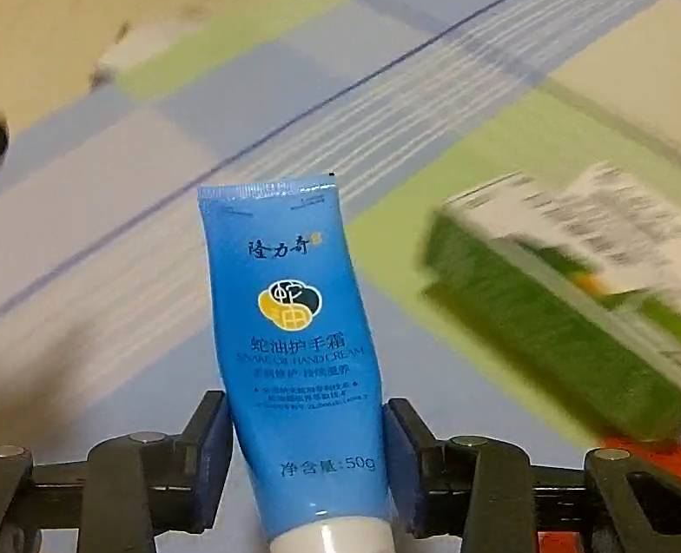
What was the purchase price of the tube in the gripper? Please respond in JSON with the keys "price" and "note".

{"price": null, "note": "The purchase price cannot be determined from the photo."}

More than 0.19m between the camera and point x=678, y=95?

Yes.

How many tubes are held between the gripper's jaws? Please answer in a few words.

One tube.

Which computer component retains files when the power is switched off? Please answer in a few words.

The storage drive.

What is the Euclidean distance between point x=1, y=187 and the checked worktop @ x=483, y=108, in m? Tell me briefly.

Straight line: 0.257m.

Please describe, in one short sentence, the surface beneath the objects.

The surface has a plaid pattern of blue, green and pale areas with stripes.

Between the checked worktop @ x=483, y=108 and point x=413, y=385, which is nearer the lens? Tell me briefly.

point x=413, y=385

